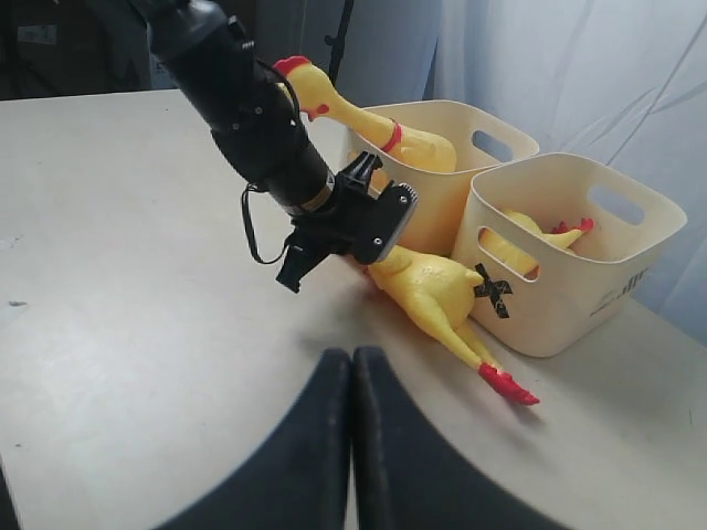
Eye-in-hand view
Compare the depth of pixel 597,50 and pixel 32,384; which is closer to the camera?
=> Pixel 32,384
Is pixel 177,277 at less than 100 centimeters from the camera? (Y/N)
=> Y
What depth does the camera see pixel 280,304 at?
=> 58.6 centimeters
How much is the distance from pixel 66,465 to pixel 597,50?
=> 84.3 centimeters
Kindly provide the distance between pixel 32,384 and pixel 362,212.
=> 31.1 centimeters
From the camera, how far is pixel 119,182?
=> 72.4 centimeters
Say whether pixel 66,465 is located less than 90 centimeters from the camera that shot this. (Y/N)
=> Y
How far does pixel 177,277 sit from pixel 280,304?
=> 11.6 centimeters
